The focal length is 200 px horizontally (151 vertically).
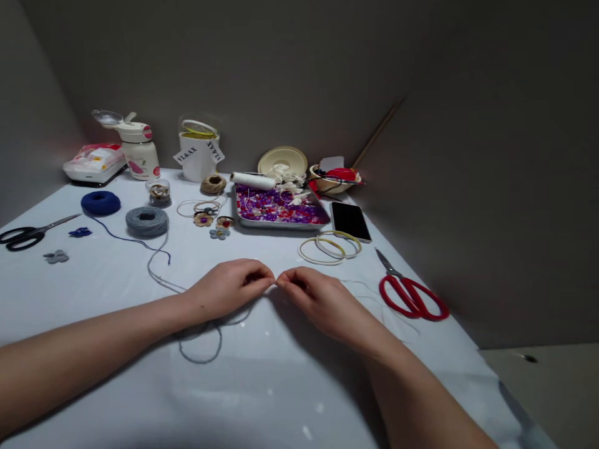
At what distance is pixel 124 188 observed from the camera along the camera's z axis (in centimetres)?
40.0

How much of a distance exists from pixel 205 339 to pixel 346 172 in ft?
1.887

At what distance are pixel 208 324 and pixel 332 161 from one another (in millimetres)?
622

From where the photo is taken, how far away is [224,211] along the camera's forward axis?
43.5cm

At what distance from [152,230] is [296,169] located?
46.1cm

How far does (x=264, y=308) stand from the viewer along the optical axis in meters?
0.290

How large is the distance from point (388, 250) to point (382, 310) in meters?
0.179

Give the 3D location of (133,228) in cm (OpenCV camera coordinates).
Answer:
(-28.5, 1.0, 27.9)

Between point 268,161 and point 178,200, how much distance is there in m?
0.303

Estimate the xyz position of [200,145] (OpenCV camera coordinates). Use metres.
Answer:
(-0.232, -0.261, 0.436)

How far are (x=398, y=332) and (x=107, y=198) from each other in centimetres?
58.4

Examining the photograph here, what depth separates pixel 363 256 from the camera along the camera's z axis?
1.515 feet

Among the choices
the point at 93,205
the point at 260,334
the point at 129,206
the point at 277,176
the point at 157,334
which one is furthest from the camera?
the point at 277,176

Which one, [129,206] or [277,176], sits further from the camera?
[277,176]

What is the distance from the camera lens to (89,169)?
333 millimetres

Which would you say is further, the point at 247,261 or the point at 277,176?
the point at 277,176

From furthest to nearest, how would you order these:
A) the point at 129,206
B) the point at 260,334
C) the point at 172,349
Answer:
the point at 129,206 → the point at 260,334 → the point at 172,349

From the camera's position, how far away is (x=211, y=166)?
51.1 centimetres

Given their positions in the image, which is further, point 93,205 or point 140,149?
point 140,149

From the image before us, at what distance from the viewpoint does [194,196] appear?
0.453m

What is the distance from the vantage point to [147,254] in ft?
0.917

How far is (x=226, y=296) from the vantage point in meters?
0.212

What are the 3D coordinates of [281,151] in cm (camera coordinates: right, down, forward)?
(-4.9, -28.0, 58.5)
